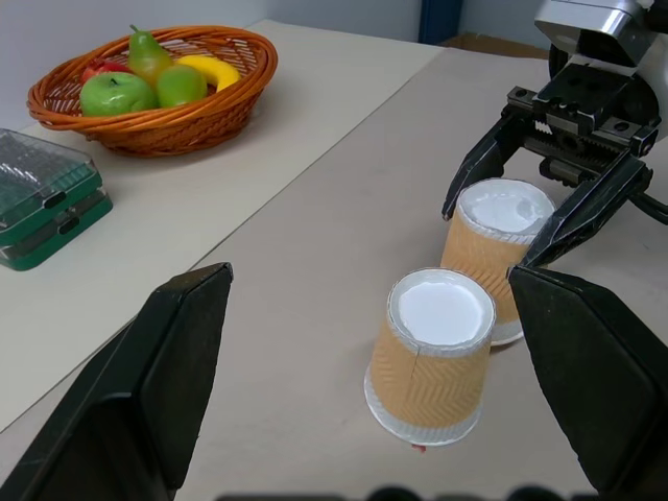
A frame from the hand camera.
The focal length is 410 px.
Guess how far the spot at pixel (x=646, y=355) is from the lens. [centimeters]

6.3 cm.

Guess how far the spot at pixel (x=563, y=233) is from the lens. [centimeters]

20.0 cm.

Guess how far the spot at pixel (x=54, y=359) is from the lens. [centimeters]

28.3 cm.

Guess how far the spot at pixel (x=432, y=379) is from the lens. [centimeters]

19.8 cm.

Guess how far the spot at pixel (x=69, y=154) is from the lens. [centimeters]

37.9 cm.

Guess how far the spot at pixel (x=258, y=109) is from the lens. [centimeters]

53.5 cm.

